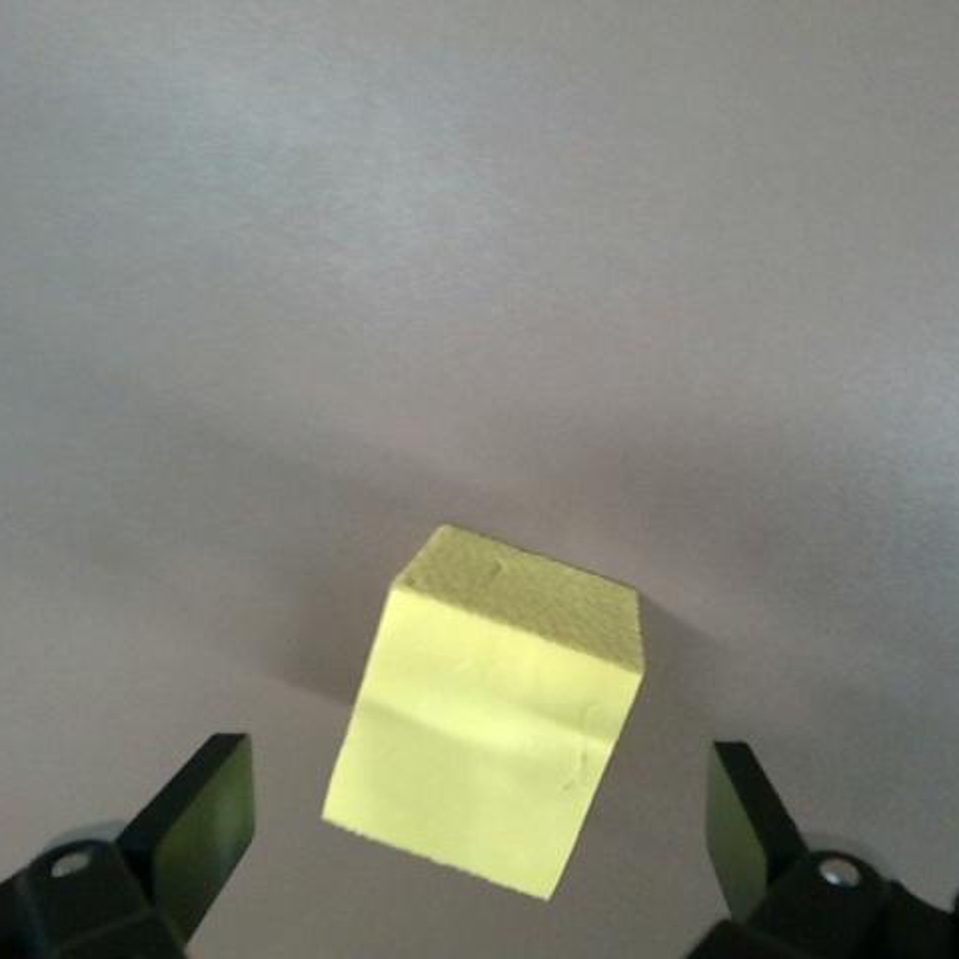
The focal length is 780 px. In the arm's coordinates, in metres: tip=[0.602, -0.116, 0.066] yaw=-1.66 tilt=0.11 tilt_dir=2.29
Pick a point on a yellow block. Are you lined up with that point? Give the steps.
Yellow block: pixel (488, 708)
Spot straight below the gripper: (489, 749)
Offset right in the picture ≈ 0.000 m
Offset up in the picture ≈ 0.010 m
Picture right, in the arm's axes = (cos(yaw), sin(yaw)) = (cos(-1.66), sin(-1.66)) = (-0.089, -0.996)
Picture up, in the arm's axes = (-sin(yaw), cos(yaw)) = (0.996, -0.089)
Move = offset right × picture right + offset up × picture up = 0.000 × (-0.089, -0.996) + 0.010 × (0.996, -0.089) = (0.010, -0.001) m
Goal = tip + move = (0.602, -0.116) + (0.010, -0.001) = (0.612, -0.117) m
Length of the move = √(0.010² + (-0.001)²) = 0.010 m
Lined up (within 0.02 m)? 0.010 < 0.02, so yes
